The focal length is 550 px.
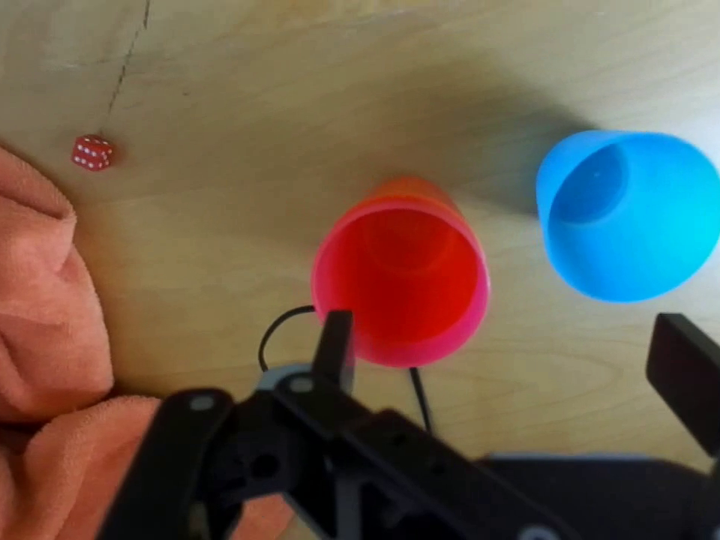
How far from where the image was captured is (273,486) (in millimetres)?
117

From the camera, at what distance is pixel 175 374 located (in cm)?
39.4

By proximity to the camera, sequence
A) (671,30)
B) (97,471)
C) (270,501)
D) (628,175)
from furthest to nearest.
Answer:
1. (270,501)
2. (97,471)
3. (628,175)
4. (671,30)

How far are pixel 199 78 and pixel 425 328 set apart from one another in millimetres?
189

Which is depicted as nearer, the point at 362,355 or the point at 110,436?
the point at 362,355

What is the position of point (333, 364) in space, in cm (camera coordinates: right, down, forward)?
(-0.6, 2.2, 12.7)

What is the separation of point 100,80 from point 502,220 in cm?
24.5

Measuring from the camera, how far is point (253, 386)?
390 mm

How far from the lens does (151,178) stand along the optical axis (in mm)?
342

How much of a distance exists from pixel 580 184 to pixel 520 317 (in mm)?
91

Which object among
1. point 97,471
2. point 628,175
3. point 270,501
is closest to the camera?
point 628,175

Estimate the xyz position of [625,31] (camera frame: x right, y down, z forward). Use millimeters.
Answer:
(138, -124, 277)

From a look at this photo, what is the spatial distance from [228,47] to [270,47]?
0.023 meters

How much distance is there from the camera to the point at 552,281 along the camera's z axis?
33.3 centimetres

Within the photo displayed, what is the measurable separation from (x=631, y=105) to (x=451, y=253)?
12.6cm

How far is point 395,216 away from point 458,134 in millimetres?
59

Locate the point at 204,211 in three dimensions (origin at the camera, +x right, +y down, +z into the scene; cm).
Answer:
(-9.5, -3.6, 34.5)

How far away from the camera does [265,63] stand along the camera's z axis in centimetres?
30.8

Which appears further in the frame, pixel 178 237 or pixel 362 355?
pixel 178 237

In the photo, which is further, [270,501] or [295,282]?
[270,501]

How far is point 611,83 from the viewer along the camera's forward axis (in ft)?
0.944

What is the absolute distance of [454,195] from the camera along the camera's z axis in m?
0.322

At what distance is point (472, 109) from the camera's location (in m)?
0.302
